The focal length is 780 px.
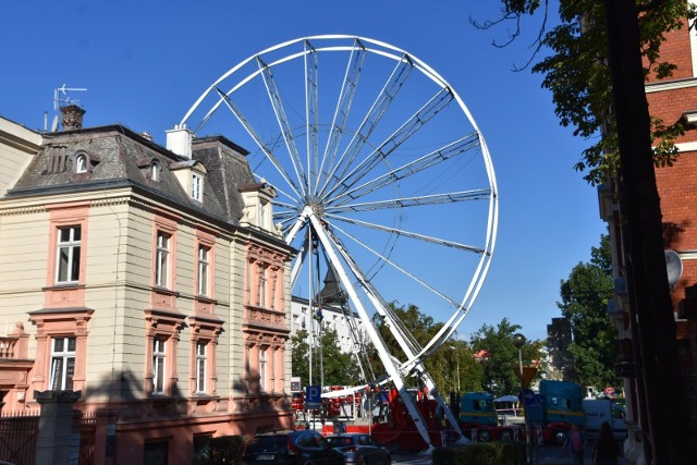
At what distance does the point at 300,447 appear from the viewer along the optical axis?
22828 millimetres

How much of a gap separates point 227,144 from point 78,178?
10434 mm

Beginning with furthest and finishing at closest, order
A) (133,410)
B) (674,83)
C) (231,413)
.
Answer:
(231,413) > (133,410) > (674,83)

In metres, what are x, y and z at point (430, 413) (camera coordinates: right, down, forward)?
(4.35, 9.56, 41.00)

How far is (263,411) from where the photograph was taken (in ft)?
107

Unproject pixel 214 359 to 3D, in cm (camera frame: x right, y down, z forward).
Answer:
(-511, 484, 2945)

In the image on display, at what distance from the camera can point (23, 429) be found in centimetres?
2086

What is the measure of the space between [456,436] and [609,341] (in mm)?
39855

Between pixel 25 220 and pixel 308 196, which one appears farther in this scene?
pixel 308 196

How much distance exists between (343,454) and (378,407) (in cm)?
2963

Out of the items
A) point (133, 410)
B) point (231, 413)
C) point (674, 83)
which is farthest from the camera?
point (231, 413)

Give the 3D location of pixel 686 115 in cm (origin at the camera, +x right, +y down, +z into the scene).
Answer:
(843, -290, 1933)

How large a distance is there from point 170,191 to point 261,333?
8.18 m

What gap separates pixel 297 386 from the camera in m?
39.6

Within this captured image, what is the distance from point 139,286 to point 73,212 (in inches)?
132

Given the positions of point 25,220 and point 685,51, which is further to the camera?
point 25,220

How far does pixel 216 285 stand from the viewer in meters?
30.3

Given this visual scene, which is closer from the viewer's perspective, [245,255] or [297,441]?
[297,441]

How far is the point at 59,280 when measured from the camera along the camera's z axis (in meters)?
25.5

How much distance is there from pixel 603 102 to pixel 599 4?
235 cm

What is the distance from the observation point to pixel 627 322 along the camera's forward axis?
24.0 meters

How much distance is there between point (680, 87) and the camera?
67.7 ft

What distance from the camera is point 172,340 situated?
1054 inches
